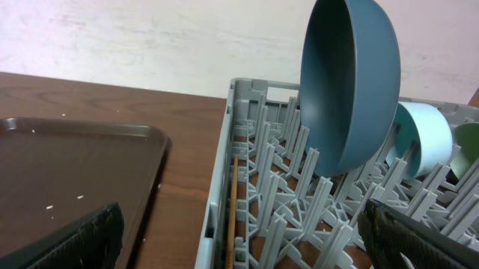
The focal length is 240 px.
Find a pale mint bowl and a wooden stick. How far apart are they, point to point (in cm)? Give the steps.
Pale mint bowl: at (423, 142), depth: about 31.3 cm
Wooden stick: at (233, 202), depth: about 29.7 cm
Offset across the image: about 25.8 cm
Depth offset = 31.3 - 29.7 = 1.6 cm
Total distance = sqrt(offset across the image^2 + depth offset^2) = sqrt(25.8^2 + 1.6^2) = 25.8 cm
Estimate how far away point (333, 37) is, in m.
0.307
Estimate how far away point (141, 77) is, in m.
0.607
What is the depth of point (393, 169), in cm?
29.7
